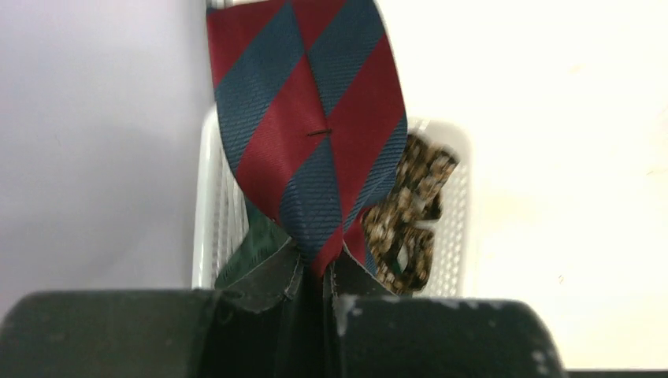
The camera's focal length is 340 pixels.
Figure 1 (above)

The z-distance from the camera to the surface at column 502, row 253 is 16 inches.
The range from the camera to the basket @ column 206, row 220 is 13 inches.
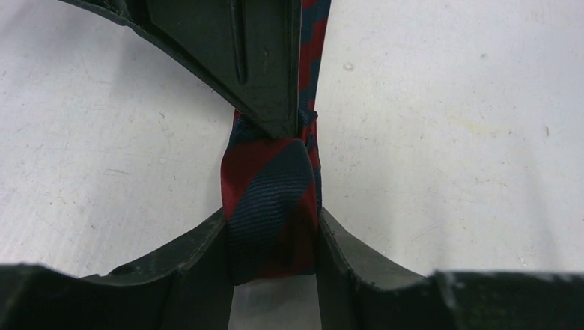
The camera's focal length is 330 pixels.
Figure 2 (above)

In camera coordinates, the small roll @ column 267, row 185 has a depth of 5 inches.
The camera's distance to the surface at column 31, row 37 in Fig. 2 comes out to 7 inches.
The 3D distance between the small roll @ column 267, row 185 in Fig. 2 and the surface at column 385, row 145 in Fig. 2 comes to 3 inches.
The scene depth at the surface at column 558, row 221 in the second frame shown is 7 inches.
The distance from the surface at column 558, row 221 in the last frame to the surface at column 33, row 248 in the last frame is 10 inches.
